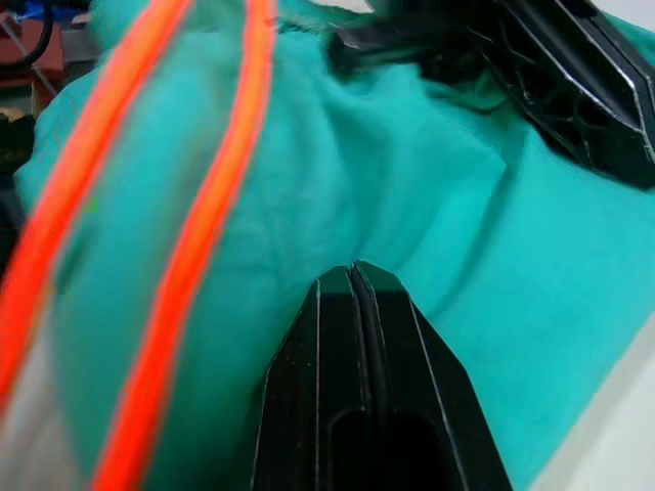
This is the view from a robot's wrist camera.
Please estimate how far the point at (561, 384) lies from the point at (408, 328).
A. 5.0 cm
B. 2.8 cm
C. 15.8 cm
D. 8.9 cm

A.

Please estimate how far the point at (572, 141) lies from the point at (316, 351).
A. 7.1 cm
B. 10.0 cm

B.

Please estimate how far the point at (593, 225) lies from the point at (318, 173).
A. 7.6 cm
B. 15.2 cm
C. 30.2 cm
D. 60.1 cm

A.

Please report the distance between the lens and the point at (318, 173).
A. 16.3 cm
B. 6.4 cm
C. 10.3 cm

C.

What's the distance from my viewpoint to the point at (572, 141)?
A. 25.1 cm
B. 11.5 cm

B.

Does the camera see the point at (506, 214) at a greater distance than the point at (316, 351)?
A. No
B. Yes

B.

